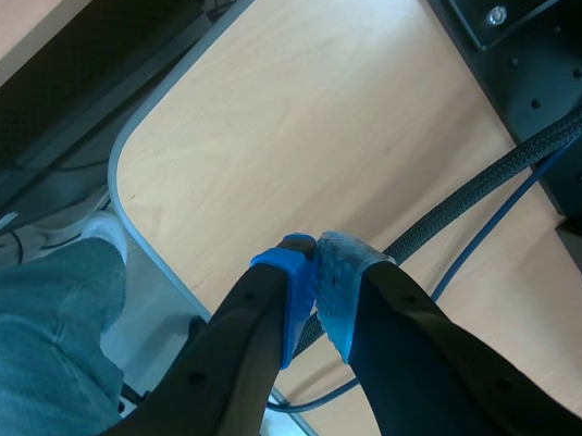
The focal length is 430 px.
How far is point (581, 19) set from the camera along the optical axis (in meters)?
0.264

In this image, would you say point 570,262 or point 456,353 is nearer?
point 456,353

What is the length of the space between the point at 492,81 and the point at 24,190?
1.758 ft

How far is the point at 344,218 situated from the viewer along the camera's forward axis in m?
0.294

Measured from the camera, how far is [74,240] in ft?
3.242

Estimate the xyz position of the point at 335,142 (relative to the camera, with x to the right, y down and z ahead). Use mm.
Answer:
(29, -49, 283)

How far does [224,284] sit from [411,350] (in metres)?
0.232

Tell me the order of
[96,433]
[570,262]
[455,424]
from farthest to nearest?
[96,433], [570,262], [455,424]

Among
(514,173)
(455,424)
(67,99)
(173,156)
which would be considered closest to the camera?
(455,424)

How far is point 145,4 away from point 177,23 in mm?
36

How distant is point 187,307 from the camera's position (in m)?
1.056

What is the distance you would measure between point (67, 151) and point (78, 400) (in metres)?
0.354

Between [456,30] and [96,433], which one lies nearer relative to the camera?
[456,30]

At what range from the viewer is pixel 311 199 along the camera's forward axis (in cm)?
29.0

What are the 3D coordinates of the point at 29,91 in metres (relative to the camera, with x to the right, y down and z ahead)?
(-0.242, -0.117, 0.391)

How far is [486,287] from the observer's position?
1.014 feet

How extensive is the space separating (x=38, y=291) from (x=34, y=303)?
0.107 ft

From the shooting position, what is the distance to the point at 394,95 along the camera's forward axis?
0.278m

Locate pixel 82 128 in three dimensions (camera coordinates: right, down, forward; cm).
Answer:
(-23.0, -9.8, 46.7)

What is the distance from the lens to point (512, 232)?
0.986 feet

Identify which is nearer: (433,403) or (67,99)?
(433,403)

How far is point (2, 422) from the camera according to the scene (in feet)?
1.692

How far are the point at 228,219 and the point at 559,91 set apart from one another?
8.89 inches
